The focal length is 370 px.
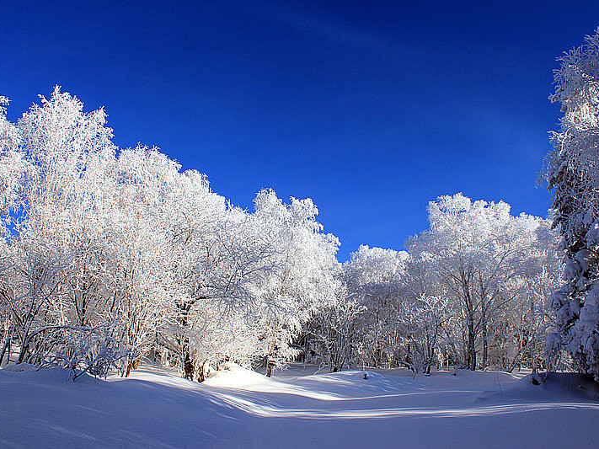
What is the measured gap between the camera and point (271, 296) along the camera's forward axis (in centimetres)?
1724

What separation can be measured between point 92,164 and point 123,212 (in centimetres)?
468

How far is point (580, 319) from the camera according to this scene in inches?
349

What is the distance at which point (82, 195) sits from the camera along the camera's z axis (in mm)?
14640

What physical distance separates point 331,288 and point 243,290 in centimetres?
1119

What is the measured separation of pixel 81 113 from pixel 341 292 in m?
17.8

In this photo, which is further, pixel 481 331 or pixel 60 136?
pixel 481 331

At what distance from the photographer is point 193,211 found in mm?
14107

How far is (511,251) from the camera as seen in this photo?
74.8ft

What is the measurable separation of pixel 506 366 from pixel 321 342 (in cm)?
1282

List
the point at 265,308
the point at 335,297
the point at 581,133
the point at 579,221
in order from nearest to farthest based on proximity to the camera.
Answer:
1. the point at 581,133
2. the point at 579,221
3. the point at 265,308
4. the point at 335,297

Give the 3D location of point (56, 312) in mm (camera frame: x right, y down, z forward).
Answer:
(-6997, 2530, 10871)

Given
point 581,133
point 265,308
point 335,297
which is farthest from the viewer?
point 335,297

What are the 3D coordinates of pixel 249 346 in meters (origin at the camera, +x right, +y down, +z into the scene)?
(-1.98, 4.87, 14.92)

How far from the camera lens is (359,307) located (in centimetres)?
2635

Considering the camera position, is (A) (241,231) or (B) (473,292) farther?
(B) (473,292)

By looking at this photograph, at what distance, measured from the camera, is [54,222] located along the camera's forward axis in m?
11.3

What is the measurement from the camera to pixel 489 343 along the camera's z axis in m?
26.3

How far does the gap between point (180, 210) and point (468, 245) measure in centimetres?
1781

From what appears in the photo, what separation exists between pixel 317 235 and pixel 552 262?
1438 centimetres

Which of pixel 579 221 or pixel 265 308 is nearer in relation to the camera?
pixel 579 221

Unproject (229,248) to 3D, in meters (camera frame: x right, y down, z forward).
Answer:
(-2.43, 0.82, 13.03)

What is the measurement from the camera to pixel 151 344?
1228 centimetres
